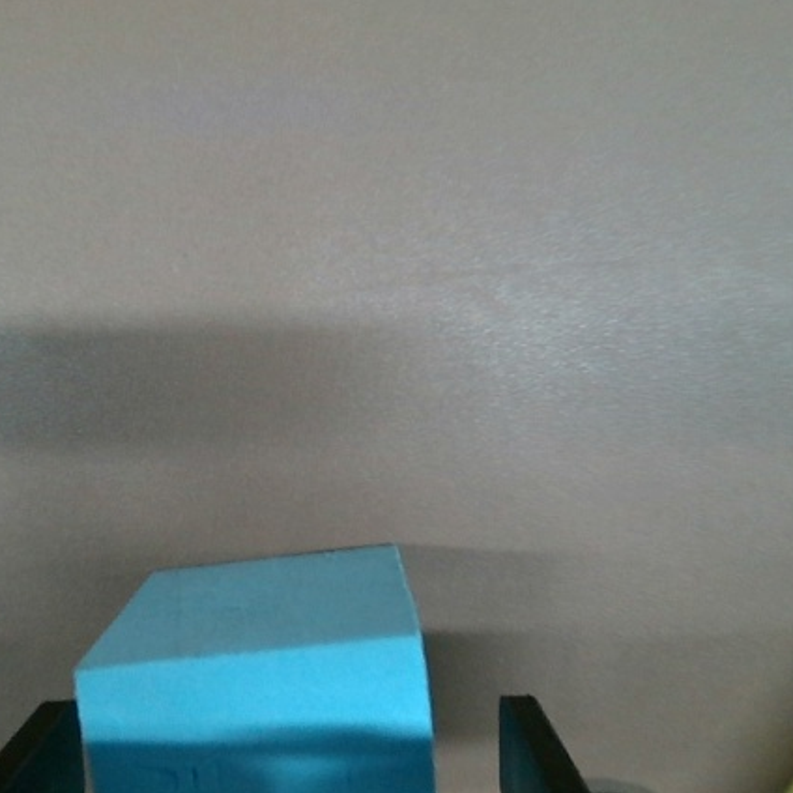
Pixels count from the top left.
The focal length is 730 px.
Are my finger tips less than 1 in off from the light blue block at (264, 732)? Format: JSON Answer: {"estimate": false}
